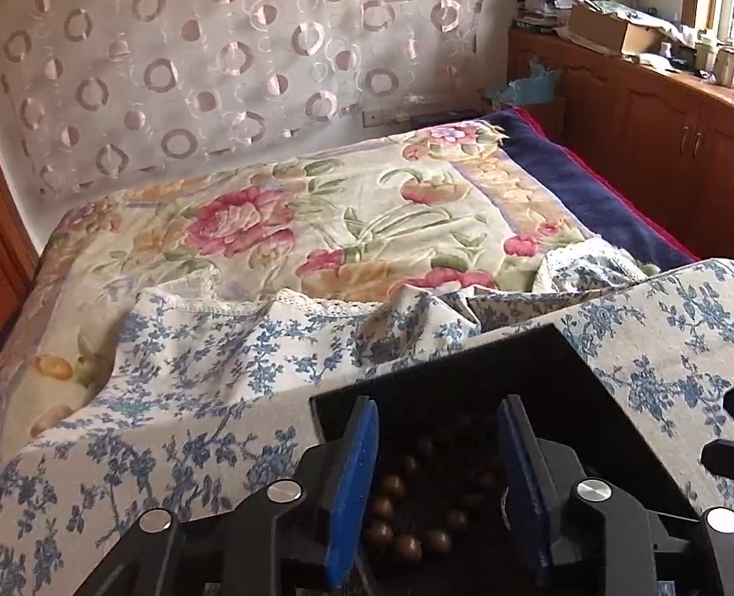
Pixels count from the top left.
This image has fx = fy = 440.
Q1. Which is at less depth: the surface at x=558, y=481 or the surface at x=523, y=172?
A1. Closer: the surface at x=558, y=481

Q2. What's the z-distance of the surface at x=598, y=420 from the camera? Roughly is fine.
A2. It's roughly 18 centimeters from the lens.

Q3. What's the camera's distance to the surface at x=650, y=271? Roughly is fine.
A3. Depth: 71 centimeters.

